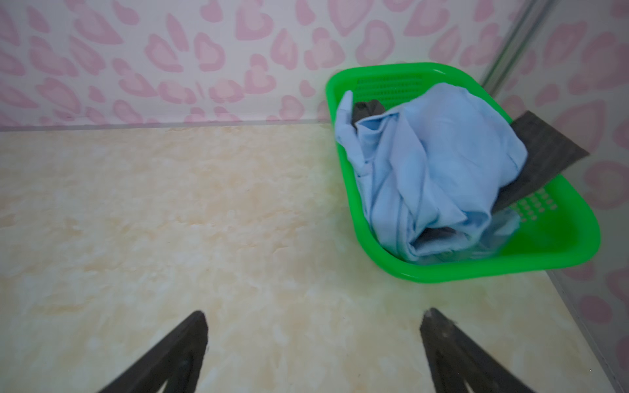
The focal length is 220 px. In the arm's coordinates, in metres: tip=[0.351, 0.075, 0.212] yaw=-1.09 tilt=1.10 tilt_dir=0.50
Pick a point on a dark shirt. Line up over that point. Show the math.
Dark shirt: at (544, 153)
Where the gripper would land: (318, 354)
Error right in the picture ≈ 0.284 m
Error up in the picture ≈ 0.185 m
Picture right, in the arm's axes = (cos(yaw), sin(yaw)) = (cos(-1.09), sin(-1.09)) = (0.462, -0.887)
Picture up, in the arm's axes = (-sin(yaw), cos(yaw)) = (0.887, 0.462)
Move = error right · picture right + error up · picture up = 0.284 · (0.462, -0.887) + 0.185 · (0.887, 0.462) = (0.295, -0.166) m
New position = tip + move = (0.351, 0.075) + (0.295, -0.166) = (0.646, -0.091) m
Length of the move = √(0.295² + (-0.166)²) = 0.338 m
Lined up before moving (within 0.02 m)? 0.338 ≥ 0.02, so no
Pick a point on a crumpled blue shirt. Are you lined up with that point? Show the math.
Crumpled blue shirt: at (426, 163)
Where the gripper would land: (318, 354)
Error right in the picture ≈ 0.108 m
Error up in the picture ≈ 0.133 m
Picture right, in the arm's axes = (cos(yaw), sin(yaw)) = (cos(-1.09), sin(-1.09)) = (0.462, -0.887)
Picture up, in the arm's axes = (-sin(yaw), cos(yaw)) = (0.887, 0.462)
Move = error right · picture right + error up · picture up = 0.108 · (0.462, -0.887) + 0.133 · (0.887, 0.462) = (0.168, -0.034) m
New position = tip + move = (0.351, 0.075) + (0.168, -0.034) = (0.519, 0.041) m
Length of the move = √(0.168² + (-0.034)²) = 0.171 m
Lined up (within 0.02 m)? 0.171 ≥ 0.02, so no
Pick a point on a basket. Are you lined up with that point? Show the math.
Basket: at (562, 245)
Where the gripper would land: (318, 354)
Error right in the picture ≈ 0.269 m
Error up in the picture ≈ 0.086 m
Picture right, in the arm's axes = (cos(yaw), sin(yaw)) = (cos(-1.09), sin(-1.09)) = (0.462, -0.887)
Picture up, in the arm's axes = (-sin(yaw), cos(yaw)) = (0.887, 0.462)
Move = error right · picture right + error up · picture up = 0.269 · (0.462, -0.887) + 0.086 · (0.887, 0.462) = (0.201, -0.199) m
New position = tip + move = (0.351, 0.075) + (0.201, -0.199) = (0.552, -0.124) m
Length of the move = √(0.201² + (-0.199)²) = 0.283 m
Lined up (within 0.02 m)? 0.283 ≥ 0.02, so no
